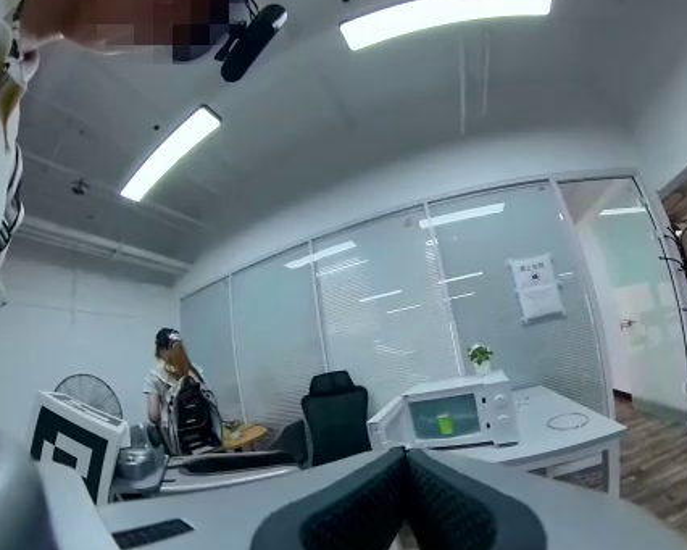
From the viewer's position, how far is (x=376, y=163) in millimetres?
2437

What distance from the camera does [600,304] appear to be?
1229mm

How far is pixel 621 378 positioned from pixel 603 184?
1770 millimetres

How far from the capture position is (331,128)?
275.6 cm

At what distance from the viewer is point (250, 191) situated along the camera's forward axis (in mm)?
3154

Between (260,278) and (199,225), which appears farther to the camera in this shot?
(199,225)

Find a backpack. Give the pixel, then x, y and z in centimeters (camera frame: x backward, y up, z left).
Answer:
(184, 397), at (-126.0, -65.3, 96.9)

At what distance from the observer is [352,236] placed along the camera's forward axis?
2.317 metres

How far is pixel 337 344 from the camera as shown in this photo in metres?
2.082

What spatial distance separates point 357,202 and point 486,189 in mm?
1184

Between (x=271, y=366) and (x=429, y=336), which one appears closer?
(x=429, y=336)

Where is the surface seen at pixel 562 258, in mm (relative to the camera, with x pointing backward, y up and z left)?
(-1446, 216, -1664)

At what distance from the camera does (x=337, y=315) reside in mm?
2156

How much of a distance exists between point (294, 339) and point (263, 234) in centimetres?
125.2

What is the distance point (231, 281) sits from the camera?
2.909m

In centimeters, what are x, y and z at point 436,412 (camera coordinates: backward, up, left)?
(-84.6, -56.3, -36.7)

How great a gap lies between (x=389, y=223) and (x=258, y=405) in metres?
2.211

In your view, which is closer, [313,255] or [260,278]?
[313,255]
